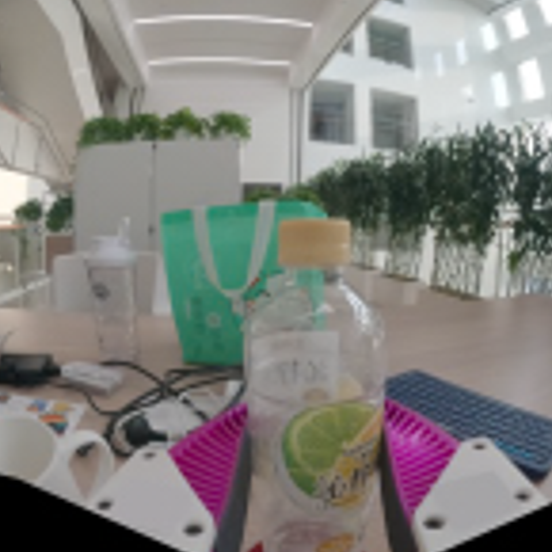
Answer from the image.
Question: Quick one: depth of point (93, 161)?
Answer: about 8.5 feet

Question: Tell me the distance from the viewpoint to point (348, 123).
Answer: about 23.6 feet

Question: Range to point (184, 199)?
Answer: about 9.2 feet

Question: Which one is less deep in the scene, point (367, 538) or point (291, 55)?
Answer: point (367, 538)

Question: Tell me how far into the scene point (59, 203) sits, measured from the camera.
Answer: about 9.1 feet

